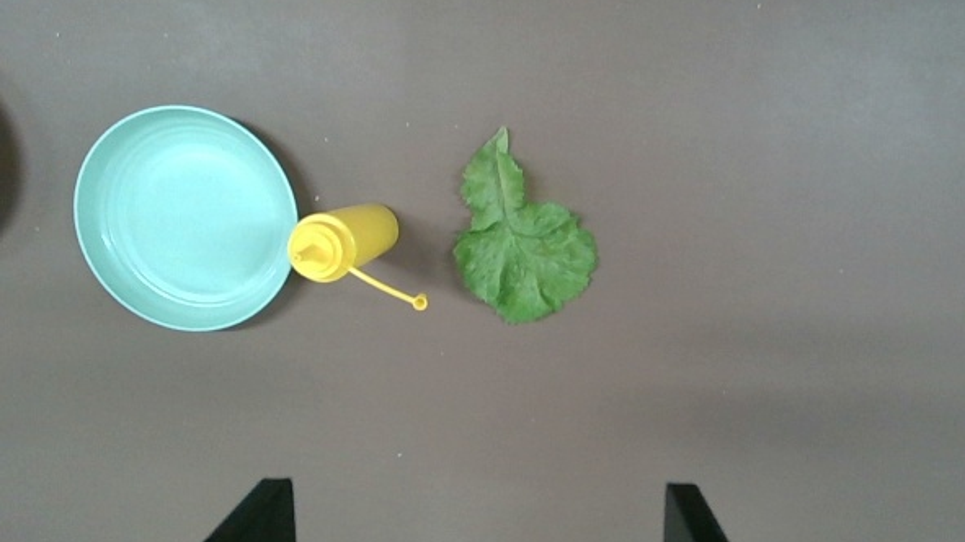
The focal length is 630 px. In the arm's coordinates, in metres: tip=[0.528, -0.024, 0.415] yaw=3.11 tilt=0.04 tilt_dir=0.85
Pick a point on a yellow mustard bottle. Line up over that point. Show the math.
Yellow mustard bottle: at (340, 242)
Spot straight below the gripper: (522, 266)
Gap right in the picture ≈ -0.119 m
Gap up in the picture ≈ 0.037 m
Picture right, in the arm's axes = (cos(yaw), sin(yaw)) = (cos(3.11), sin(3.11)) = (-1.000, 0.032)
Picture up, in the arm's axes = (-sin(yaw), cos(yaw)) = (-0.032, -1.000)
Move = gap right · picture right + gap up · picture up = -0.119 · (-1.000, 0.032) + 0.037 · (-0.032, -1.000) = (0.118, -0.041) m
New position = tip + move = (0.528, -0.024) + (0.118, -0.041) = (0.646, -0.065) m
Length of the move = √(0.118² + (-0.041)²) = 0.125 m
Lined up before the move (within 0.02 m)? 0.125 ≥ 0.02, so no
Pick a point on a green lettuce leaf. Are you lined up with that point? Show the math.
Green lettuce leaf: at (524, 239)
Spot straight below the gripper: (522, 266)
Gap right in the picture ≈ 0.002 m
Gap up in the picture ≈ 0.025 m
Picture right, in the arm's axes = (cos(yaw), sin(yaw)) = (cos(3.11), sin(3.11)) = (-1.000, 0.032)
Picture up, in the arm's axes = (-sin(yaw), cos(yaw)) = (-0.032, -1.000)
Move = gap right · picture right + gap up · picture up = 0.002 · (-1.000, 0.032) + 0.025 · (-0.032, -1.000) = (-0.003, -0.025) m
New position = tip + move = (0.528, -0.024) + (-0.003, -0.025) = (0.525, -0.049) m
Length of the move = √((-0.003)² + (-0.025)²) = 0.025 m
Lined up (within 0.02 m)? 0.025 ≥ 0.02, so no
